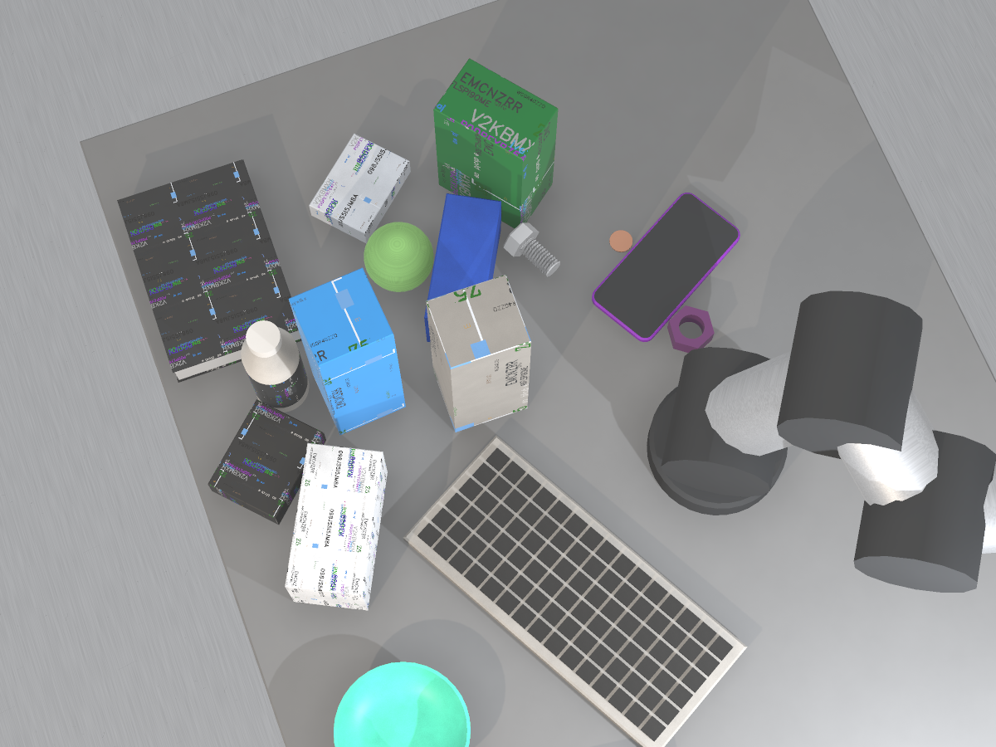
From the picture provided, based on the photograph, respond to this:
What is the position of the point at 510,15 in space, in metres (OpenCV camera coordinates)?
(0.012, -0.365, 1.794)

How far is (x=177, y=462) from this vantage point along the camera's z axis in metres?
2.390

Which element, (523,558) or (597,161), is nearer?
(523,558)

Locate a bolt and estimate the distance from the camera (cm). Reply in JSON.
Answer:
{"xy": [530, 248], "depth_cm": 169.0}

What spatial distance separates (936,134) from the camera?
2.542 meters

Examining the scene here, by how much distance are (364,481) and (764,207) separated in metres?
0.489

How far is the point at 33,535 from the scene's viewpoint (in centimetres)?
235.9

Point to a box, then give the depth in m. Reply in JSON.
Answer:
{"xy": [495, 142], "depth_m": 1.566}

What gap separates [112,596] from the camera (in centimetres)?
233.4

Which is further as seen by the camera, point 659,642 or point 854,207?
point 854,207

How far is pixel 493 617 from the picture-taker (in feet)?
5.253

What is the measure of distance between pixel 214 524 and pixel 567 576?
33.0 centimetres

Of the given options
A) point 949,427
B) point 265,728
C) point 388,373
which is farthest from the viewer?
point 265,728

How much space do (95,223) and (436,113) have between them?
1.051m

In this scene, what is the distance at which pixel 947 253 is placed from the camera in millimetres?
2486

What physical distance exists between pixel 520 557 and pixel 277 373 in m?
0.277

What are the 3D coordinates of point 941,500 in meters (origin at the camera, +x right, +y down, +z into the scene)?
(0.344, 0.099, 1.362)

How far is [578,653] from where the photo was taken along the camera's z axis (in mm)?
1578

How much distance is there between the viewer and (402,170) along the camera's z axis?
5.617ft
